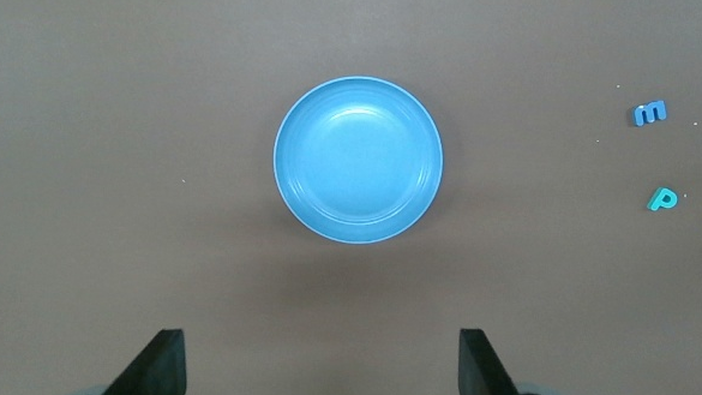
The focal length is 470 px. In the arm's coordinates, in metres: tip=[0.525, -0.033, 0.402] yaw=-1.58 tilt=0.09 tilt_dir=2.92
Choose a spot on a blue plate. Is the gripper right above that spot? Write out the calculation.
Blue plate: at (358, 149)
Going straight down, the gripper lands at: (350, 158)
Offset right in the picture ≈ 0.009 m
Offset up in the picture ≈ 0.010 m
Picture right, in the arm's axes = (cos(yaw), sin(yaw)) = (cos(-1.58), sin(-1.58)) = (-0.009, -1.000)
Picture up, in the arm's axes = (-sin(yaw), cos(yaw)) = (1.000, -0.009)
Move = offset right × picture right + offset up × picture up = 0.009 × (-0.009, -1.000) + 0.010 × (1.000, -0.009) = (0.010, -0.009) m
New position = tip + move = (0.525, -0.033) + (0.010, -0.009) = (0.535, -0.042) m
Distance to move = √(0.010² + (-0.009)²) = 0.013 m
Lined up (within 0.02 m)? 0.013 < 0.02, so yes
